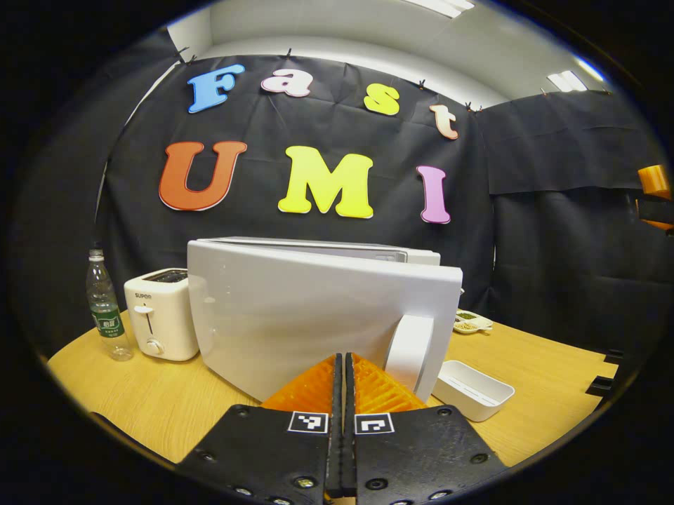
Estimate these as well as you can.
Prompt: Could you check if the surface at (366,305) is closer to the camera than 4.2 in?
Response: Nope

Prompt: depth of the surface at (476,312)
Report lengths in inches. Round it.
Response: 36

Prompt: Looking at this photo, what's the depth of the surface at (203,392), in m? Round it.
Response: 0.22

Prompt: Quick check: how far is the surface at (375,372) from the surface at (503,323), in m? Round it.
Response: 1.09

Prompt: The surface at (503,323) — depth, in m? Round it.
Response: 0.81

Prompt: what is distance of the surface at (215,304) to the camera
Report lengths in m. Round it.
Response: 0.21

